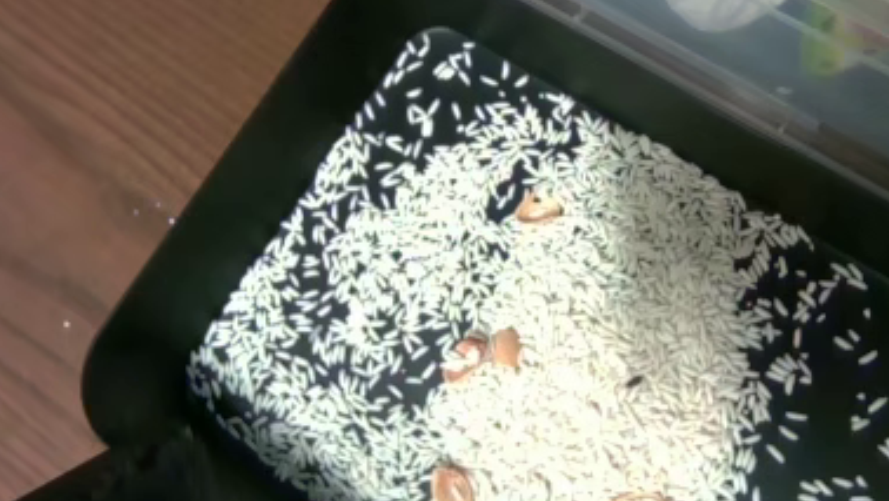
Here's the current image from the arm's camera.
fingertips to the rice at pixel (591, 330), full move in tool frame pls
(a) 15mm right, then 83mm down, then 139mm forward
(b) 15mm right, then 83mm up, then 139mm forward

(a) 15mm right, then 83mm down, then 139mm forward

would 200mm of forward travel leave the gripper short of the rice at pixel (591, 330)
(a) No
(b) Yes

(a) No

